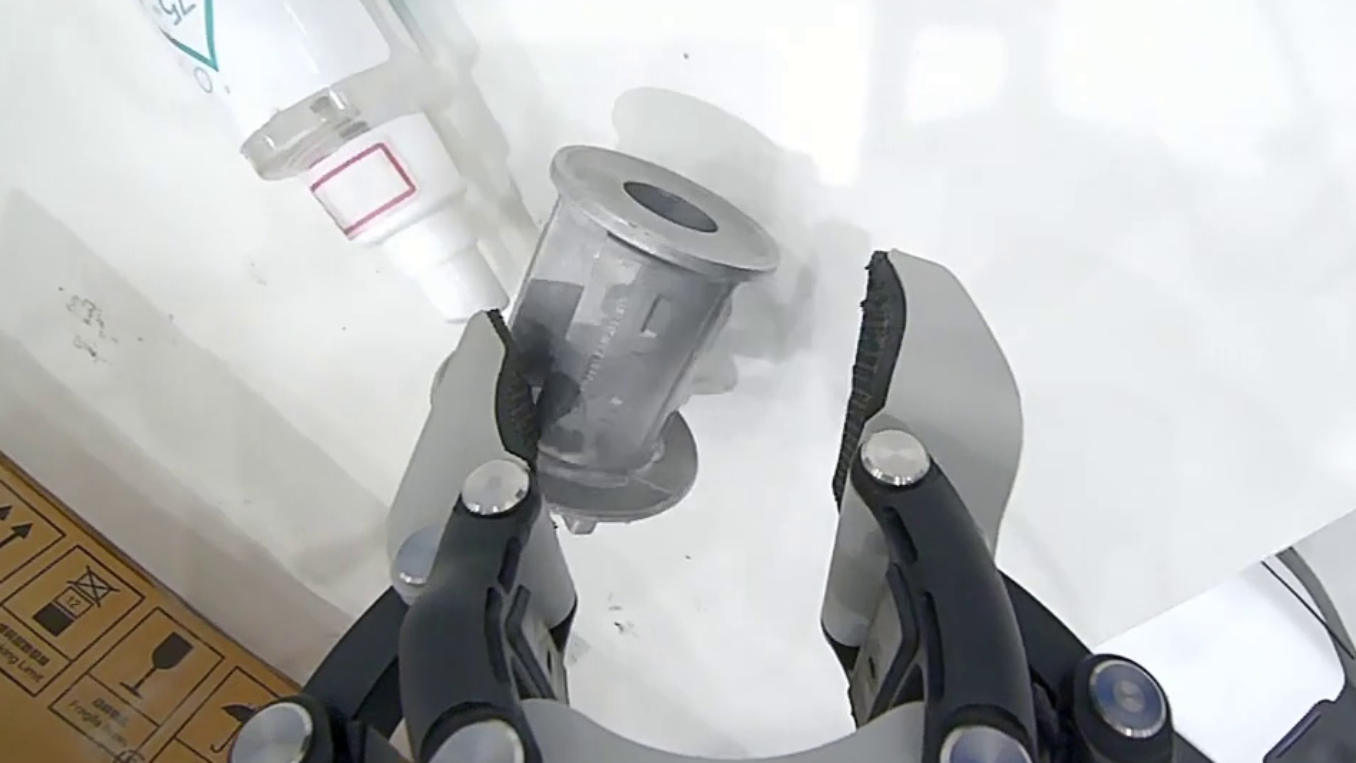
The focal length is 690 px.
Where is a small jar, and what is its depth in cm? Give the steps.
Location: (624, 346)
Opposite edges: (514, 307), (697, 378)
Size in the image = √((697 − 514)² + (378 − 307)²) = 196 px
Physical size ≈ 3.2 cm
Distance from the camera = focal length × physical size / size in the image = 690 × 3.2 / 196 = 11.3 cm
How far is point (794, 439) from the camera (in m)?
0.174
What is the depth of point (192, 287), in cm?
19.1
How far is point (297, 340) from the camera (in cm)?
19.1
